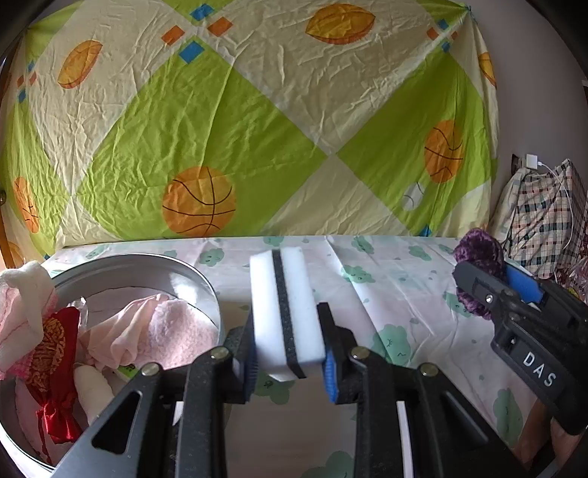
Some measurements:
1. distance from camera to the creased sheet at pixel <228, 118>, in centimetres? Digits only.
34.4
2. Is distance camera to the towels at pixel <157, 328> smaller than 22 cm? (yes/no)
Yes.
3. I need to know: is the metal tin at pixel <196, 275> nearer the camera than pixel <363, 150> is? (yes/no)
Yes.
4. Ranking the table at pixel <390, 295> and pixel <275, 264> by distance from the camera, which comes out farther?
table at pixel <390, 295>
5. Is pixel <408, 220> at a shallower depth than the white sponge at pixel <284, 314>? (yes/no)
No.
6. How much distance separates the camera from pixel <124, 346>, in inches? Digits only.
4.5
